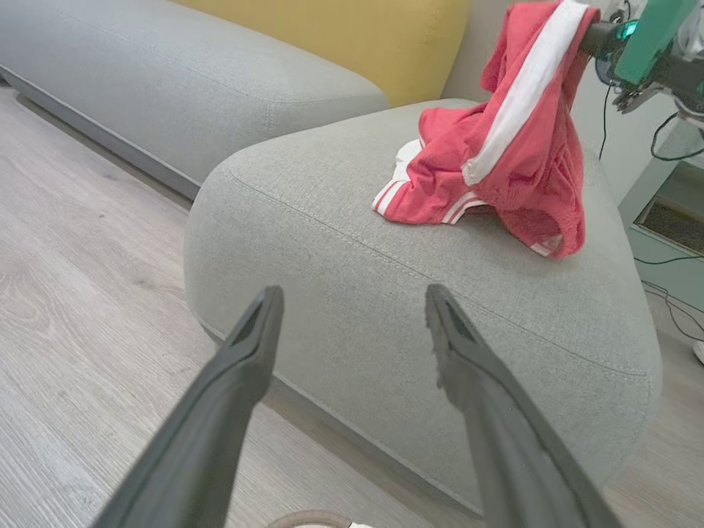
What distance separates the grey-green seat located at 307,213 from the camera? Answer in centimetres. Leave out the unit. 37.9
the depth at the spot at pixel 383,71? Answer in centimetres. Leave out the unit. 106.2
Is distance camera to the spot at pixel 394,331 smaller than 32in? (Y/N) Y
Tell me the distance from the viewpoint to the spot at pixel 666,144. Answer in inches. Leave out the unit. 45.6
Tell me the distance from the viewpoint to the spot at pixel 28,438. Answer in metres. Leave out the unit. 0.442
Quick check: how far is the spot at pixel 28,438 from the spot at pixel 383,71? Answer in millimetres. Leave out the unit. 1127
